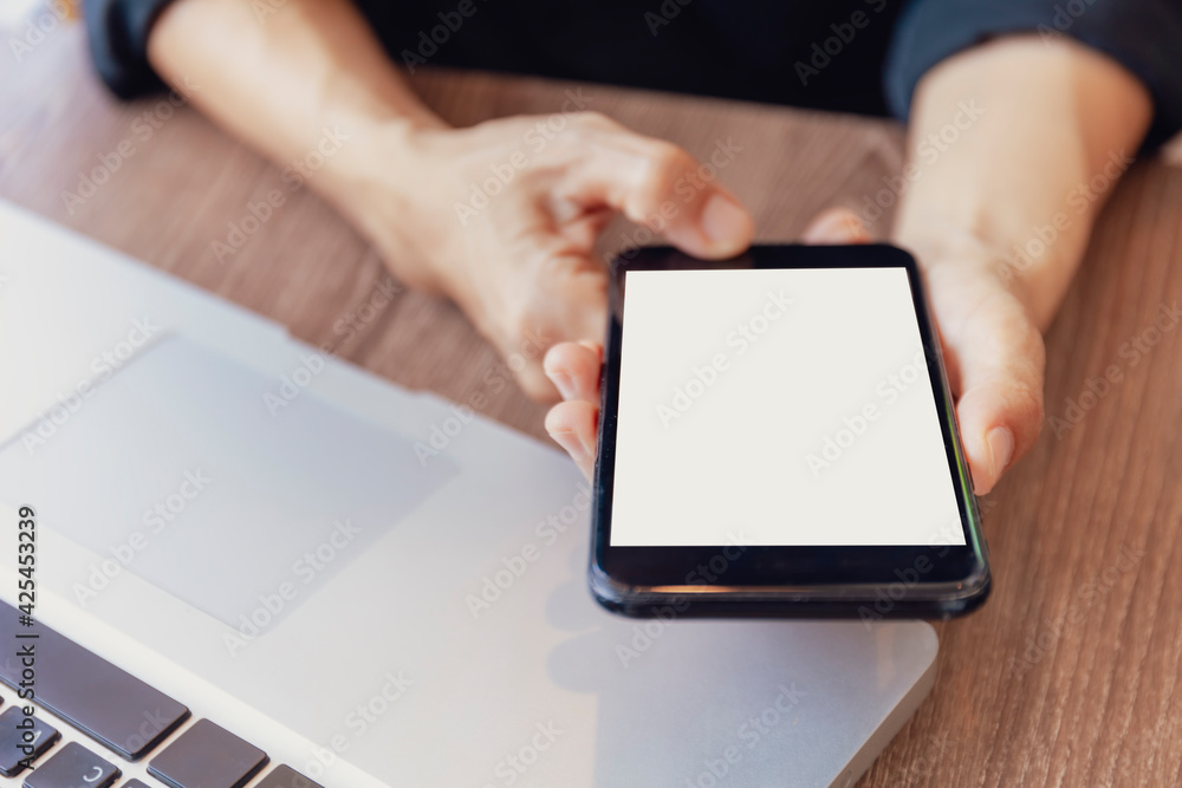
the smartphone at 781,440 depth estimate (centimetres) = 26.6
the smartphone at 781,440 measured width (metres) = 0.085
